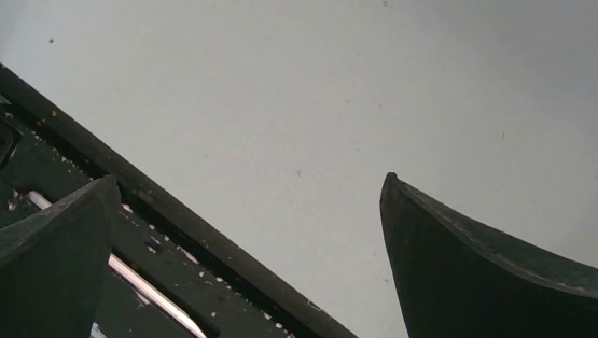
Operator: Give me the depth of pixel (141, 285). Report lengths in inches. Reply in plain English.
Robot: The camera sees pixel (141, 285) at a depth of 17.3 inches.
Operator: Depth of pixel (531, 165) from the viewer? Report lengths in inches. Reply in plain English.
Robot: From the lens, pixel (531, 165) is about 15.4 inches away.
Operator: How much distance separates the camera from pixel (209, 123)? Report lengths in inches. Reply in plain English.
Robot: In camera coordinates, pixel (209, 123) has a depth of 16.5 inches.
